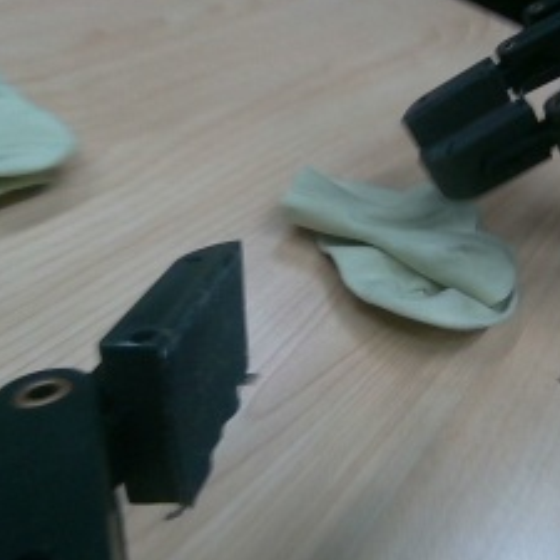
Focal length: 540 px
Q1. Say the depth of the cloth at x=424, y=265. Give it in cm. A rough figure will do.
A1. 20

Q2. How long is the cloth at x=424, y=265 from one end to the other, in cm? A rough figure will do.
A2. 9

